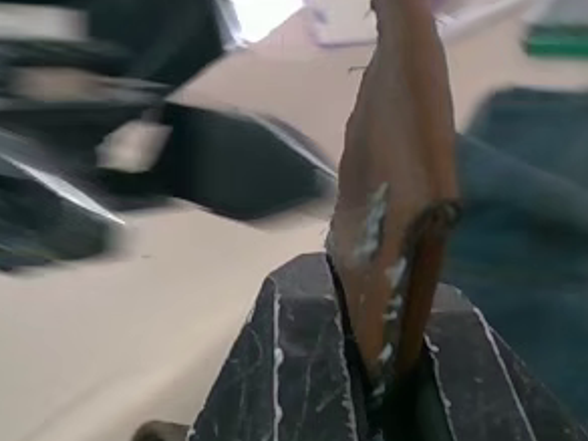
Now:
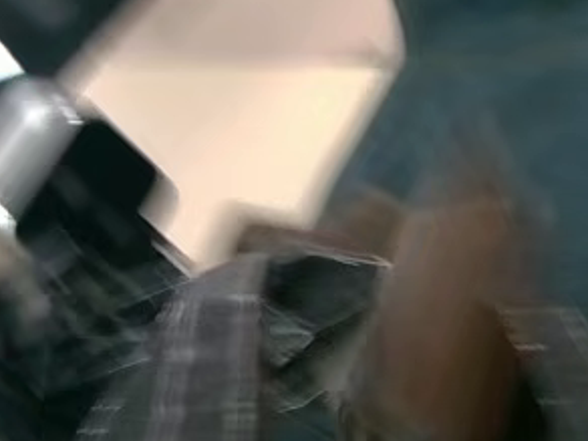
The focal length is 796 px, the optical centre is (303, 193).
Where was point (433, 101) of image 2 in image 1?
hidden
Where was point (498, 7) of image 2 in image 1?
[498, 219]
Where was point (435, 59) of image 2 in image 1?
hidden
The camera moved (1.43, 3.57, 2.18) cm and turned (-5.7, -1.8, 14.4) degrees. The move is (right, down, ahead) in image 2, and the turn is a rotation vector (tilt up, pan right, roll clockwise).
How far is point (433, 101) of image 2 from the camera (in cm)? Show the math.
In image 1: hidden, so can't triangulate
Depth by eye ≈ 36.5 cm
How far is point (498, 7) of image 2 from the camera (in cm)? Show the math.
In image 1: (498, 219)
Lens distortion: small
Corrected for the turn = (498, 219) rotated by (5.7, 1.8, -14.4) degrees = (516, 87)
Disparity in y = 87 - 7 = 80 px
Pixels from centre = 87 - 193 = -106 px
Depth = (focal length · move down - pixels from centre · move ahead) / disparity = (796 · 3.57 - (-106) · 2.18) / 80 = (2841.72 - (-231.08)) / 80 = 3072.8 / 80 = 38.4 cm
